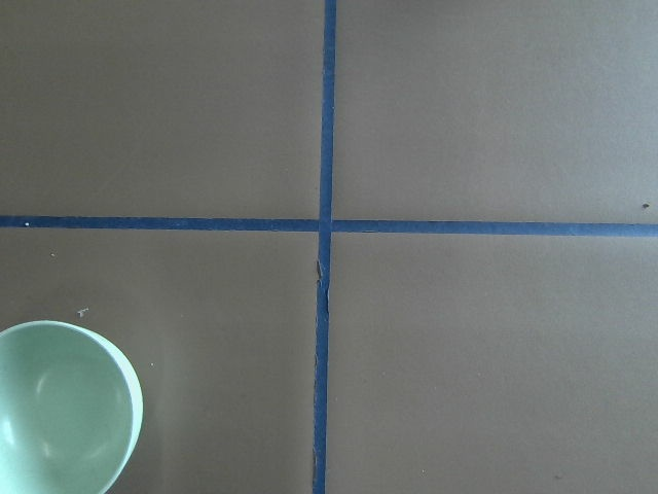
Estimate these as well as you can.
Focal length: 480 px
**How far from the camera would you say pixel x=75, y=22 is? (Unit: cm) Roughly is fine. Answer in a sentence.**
The depth of pixel x=75, y=22 is 42 cm.

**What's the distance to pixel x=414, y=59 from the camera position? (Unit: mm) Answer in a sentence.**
The distance between the lens and pixel x=414, y=59 is 403 mm.

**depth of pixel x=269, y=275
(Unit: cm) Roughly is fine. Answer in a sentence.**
The camera sees pixel x=269, y=275 at a depth of 39 cm.

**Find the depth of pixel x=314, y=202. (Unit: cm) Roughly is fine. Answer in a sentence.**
Pixel x=314, y=202 sits 40 cm from the camera.

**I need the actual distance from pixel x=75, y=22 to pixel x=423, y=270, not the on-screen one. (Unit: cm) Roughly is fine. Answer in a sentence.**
As the crow flies, pixel x=75, y=22 to pixel x=423, y=270 is 37 cm.

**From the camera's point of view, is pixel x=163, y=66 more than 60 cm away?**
No.

